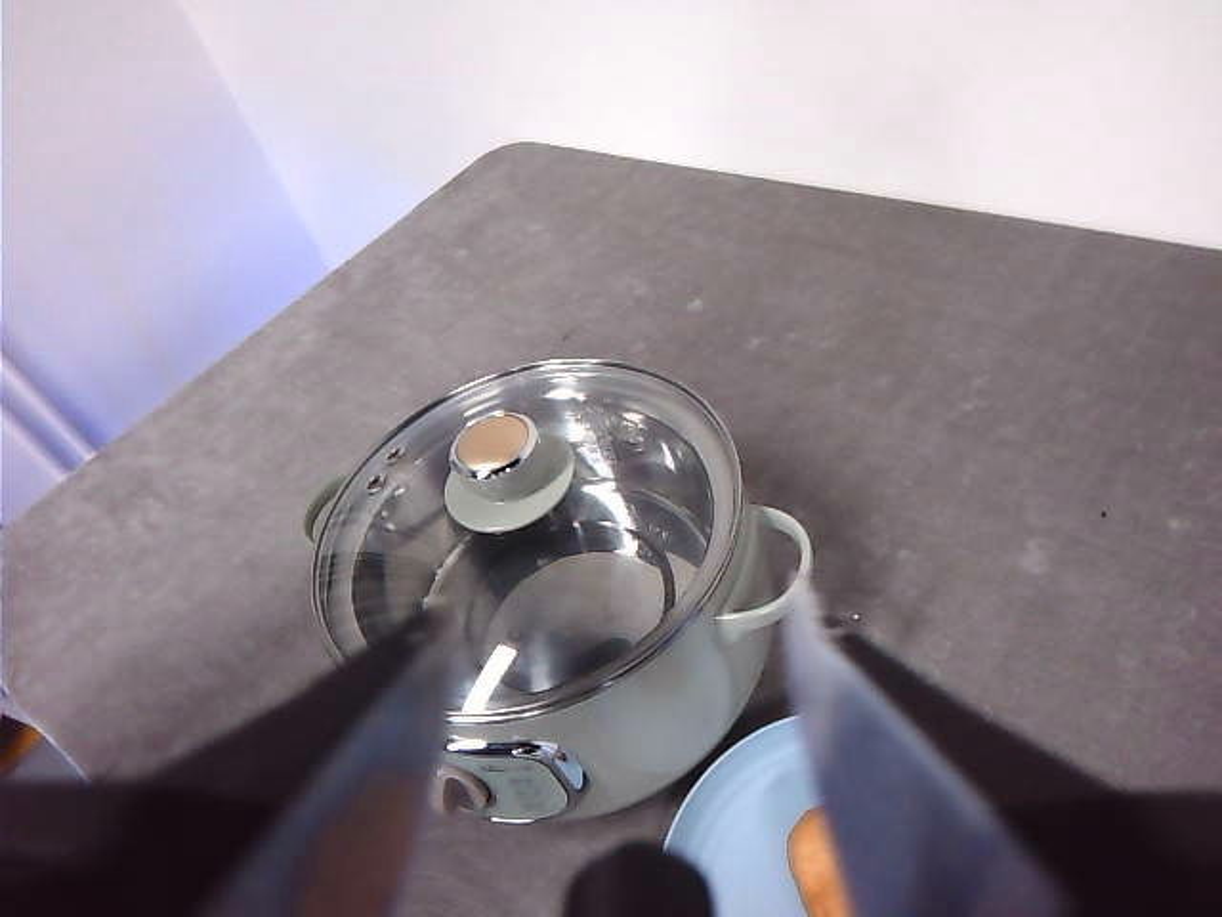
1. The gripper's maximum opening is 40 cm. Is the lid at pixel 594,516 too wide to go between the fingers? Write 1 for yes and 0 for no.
0
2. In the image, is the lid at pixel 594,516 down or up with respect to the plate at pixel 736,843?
up
